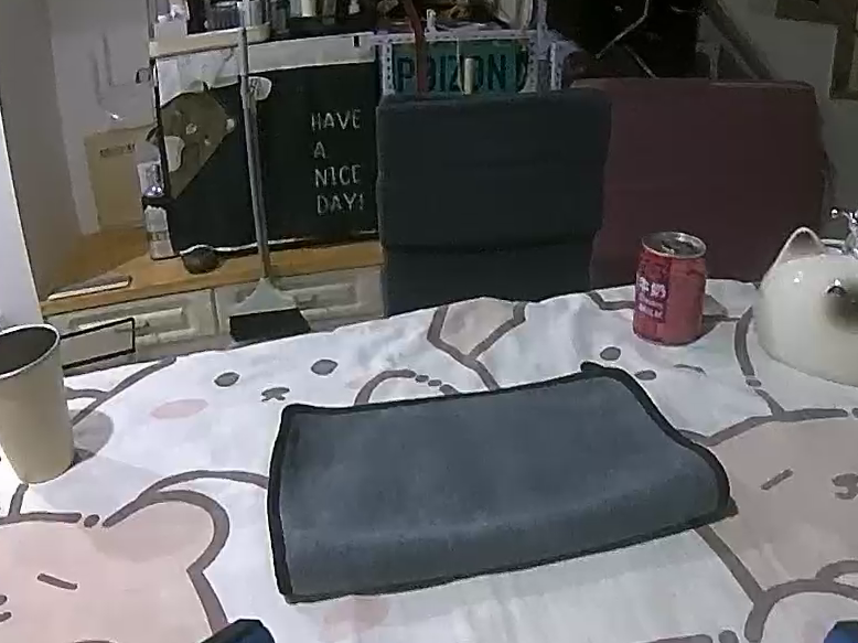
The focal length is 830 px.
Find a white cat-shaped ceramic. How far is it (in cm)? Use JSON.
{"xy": [840, 315], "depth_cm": 67.5}
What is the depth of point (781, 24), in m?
2.114
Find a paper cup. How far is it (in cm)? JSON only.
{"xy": [20, 390], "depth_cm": 50.3}
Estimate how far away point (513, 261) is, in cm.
139.3
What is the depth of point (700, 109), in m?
1.992
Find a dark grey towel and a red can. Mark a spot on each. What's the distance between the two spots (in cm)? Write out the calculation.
Dark grey towel: at (406, 495), depth ≈ 54.2 cm
Red can: at (669, 266), depth ≈ 70.9 cm
Difference in the image plane ≈ 27.6 cm
Depth difference = 70.9 - 54.2 = 16.7 cm
Total distance = sqrt(difference in the image plane^2 + depth difference^2) = sqrt(27.6^2 + 16.7^2) = 32.3 cm
